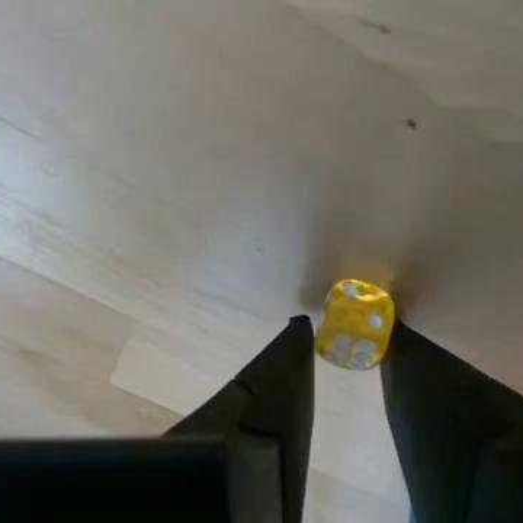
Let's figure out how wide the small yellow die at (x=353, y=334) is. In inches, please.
0.6 inches
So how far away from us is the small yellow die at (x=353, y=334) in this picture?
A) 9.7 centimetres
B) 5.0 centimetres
A) 9.7 centimetres
